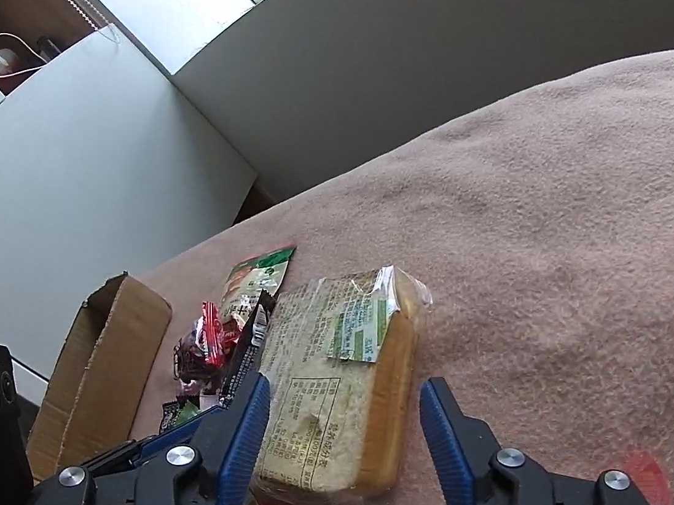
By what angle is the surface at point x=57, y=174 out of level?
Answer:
About 89°
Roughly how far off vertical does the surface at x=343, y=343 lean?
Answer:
About 84°
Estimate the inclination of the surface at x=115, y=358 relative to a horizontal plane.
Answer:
About 81°
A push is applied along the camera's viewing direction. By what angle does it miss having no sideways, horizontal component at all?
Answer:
About 54°
